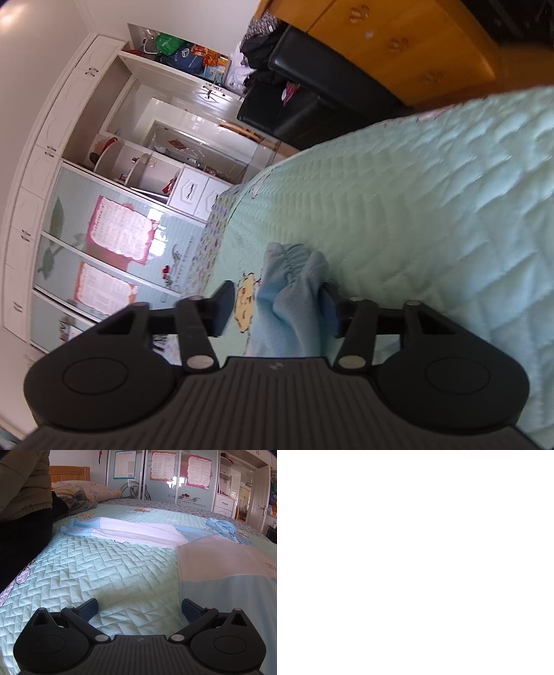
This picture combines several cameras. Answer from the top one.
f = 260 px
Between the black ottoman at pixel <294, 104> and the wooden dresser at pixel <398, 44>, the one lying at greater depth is the black ottoman.
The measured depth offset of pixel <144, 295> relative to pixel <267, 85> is eighty-one centimetres.
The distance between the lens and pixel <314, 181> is twenty-seven centimetres.
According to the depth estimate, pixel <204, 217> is two hundred twenty-two centimetres from the camera.
